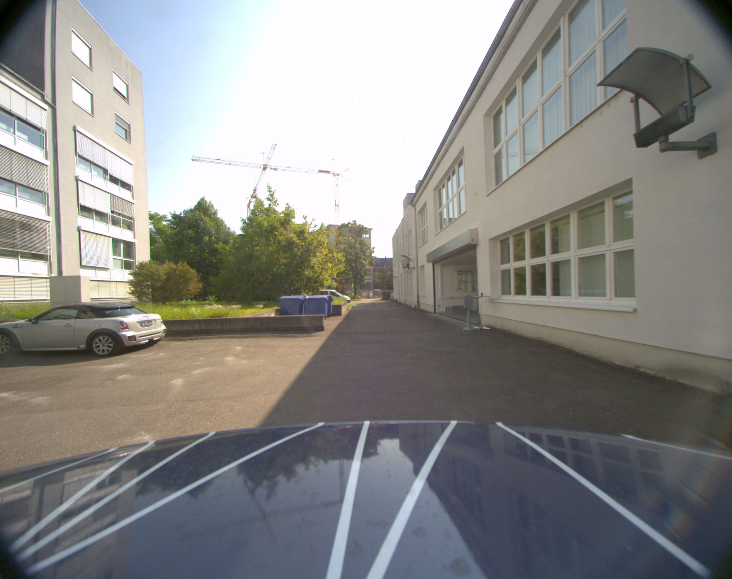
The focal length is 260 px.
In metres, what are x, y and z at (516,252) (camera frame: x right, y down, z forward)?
(5.63, -1.49, 9.71)

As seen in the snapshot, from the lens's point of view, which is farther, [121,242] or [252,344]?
[121,242]

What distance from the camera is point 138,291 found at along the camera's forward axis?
1745 cm

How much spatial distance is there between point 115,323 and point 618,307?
11.5 m

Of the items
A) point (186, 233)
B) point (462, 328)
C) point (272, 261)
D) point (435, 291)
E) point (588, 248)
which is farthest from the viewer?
point (186, 233)

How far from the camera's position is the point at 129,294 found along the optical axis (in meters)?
16.6

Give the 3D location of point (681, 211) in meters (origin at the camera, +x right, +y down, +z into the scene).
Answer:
(4.21, -1.08, 3.45)

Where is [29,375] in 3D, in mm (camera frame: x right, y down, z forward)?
(-7490, 1836, 5699)

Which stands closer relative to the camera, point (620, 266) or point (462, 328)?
point (620, 266)

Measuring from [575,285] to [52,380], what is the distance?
11.3 meters

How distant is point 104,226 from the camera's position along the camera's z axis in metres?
17.6

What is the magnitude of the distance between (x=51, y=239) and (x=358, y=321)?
17547 mm

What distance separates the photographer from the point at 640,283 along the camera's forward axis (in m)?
3.98

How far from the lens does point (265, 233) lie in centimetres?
1700

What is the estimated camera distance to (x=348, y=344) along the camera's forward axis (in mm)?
7859

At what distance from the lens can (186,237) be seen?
28892 millimetres

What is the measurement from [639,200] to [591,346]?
8.64 ft

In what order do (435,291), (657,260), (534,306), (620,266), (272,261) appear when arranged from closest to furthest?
(657,260) < (620,266) < (534,306) < (435,291) < (272,261)

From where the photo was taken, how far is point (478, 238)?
31.3 ft

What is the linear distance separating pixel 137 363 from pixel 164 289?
13297mm

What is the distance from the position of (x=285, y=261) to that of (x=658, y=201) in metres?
21.0

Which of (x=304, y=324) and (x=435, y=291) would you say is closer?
(x=304, y=324)

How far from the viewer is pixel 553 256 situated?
6362 millimetres
